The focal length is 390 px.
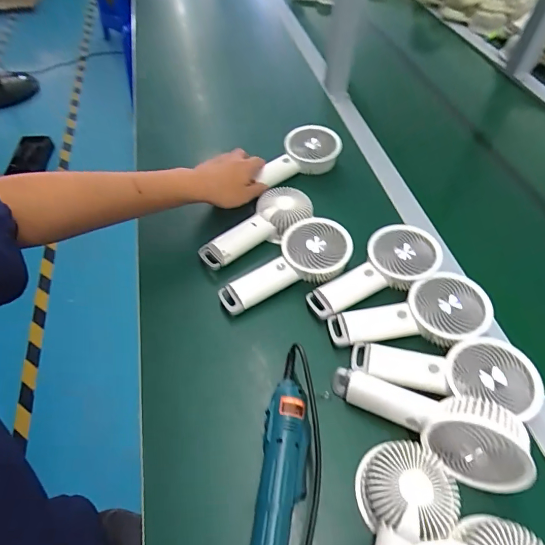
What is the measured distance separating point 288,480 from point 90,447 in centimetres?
93.8

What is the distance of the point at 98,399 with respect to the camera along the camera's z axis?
1114 millimetres

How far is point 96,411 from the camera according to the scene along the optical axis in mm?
1104

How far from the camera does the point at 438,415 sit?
36.2cm

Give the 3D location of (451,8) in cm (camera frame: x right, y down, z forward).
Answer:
(52.7, -77.5, 114.9)

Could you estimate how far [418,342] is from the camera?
0.459 meters

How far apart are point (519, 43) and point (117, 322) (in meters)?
1.219

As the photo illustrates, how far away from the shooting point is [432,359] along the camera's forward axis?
1.416 ft

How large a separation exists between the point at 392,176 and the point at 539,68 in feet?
1.651

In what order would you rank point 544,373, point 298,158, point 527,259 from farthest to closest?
point 544,373, point 527,259, point 298,158

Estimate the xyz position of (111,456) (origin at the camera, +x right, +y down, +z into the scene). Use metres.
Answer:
(-0.441, 0.506, 1.074)

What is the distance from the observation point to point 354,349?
17.90 inches

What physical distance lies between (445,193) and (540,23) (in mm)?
419

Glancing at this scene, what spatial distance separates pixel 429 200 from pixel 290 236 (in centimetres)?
75.1

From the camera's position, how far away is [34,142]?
5.632 ft

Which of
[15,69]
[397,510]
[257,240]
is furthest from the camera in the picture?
[15,69]

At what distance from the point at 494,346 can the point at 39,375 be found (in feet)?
3.941

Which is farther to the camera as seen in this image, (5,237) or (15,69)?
(15,69)

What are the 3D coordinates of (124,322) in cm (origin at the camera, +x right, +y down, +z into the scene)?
(-42.1, 14.2, 111.3)

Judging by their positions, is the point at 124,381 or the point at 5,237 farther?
the point at 124,381

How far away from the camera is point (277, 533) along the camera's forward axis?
32.9 cm

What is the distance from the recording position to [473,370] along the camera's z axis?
16.38 inches
